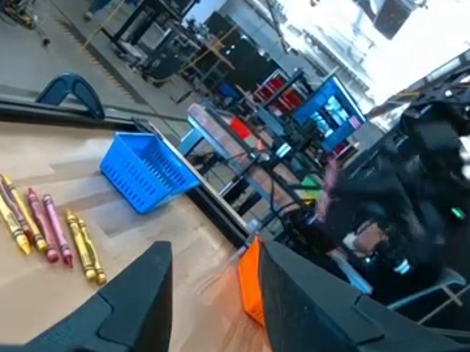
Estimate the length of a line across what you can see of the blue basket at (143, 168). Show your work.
True span: about 11.0 cm
Edges: (114, 136), (171, 199)
Apparent span = sqrt((171 - 114)^2 + (199 - 136)^2) = 85 px
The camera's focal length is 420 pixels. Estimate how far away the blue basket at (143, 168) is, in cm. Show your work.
Depth = focal length * true span / apparent span = 420 * 11.0 / 85 = 54.4 cm
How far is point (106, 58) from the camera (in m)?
4.69
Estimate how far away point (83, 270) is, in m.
0.39
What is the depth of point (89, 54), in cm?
470.9
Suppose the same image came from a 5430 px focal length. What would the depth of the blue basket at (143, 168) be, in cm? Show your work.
Depth = focal length * true span / apparent span = 5430 * 11.0 / 85 = 702.7 cm
